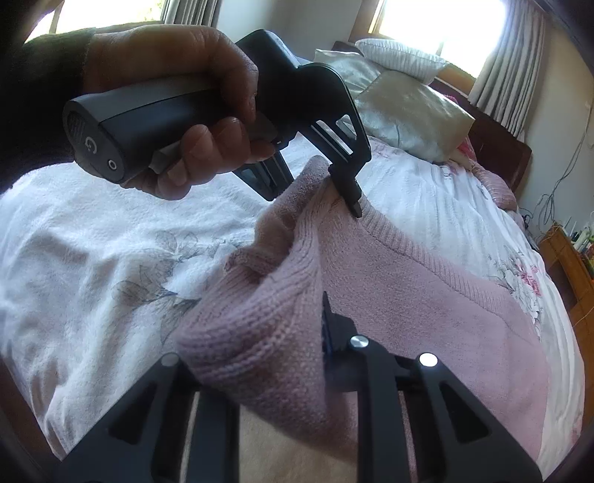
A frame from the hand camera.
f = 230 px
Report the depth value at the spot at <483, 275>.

291 mm

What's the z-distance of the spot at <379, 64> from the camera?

700 mm

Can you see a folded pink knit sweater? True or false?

True

